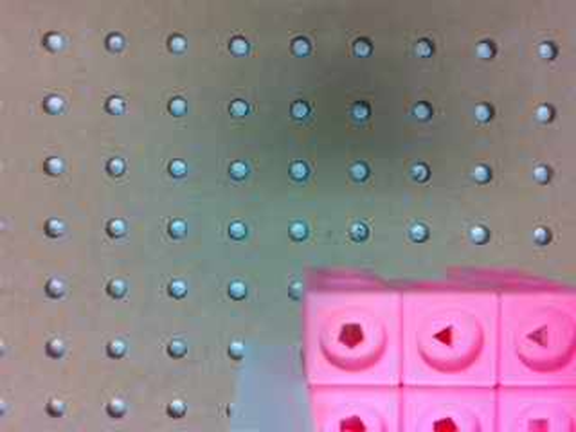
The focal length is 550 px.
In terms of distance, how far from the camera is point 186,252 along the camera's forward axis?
0.756ft

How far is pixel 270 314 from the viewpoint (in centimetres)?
23.2

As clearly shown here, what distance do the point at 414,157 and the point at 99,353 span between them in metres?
0.155

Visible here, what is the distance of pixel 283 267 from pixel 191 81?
8.5cm

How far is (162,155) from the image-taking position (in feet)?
0.748

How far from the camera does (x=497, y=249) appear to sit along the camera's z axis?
0.758 feet

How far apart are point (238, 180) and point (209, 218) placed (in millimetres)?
20

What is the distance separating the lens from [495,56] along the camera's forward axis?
227 millimetres

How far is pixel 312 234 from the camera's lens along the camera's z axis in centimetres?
23.0

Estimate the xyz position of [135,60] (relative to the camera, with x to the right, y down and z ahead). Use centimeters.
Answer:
(-6.2, -6.3, 22.6)

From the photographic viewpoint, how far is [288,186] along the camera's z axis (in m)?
0.229

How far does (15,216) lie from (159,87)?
80 mm

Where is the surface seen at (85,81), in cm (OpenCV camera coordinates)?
(-8.3, -5.4, 22.6)

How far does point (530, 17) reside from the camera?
0.226m

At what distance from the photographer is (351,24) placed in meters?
0.226

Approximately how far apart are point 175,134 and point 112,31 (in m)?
0.048

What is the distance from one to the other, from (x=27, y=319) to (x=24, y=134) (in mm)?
77

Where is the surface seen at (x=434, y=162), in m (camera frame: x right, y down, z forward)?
(0.060, -0.022, 0.229)
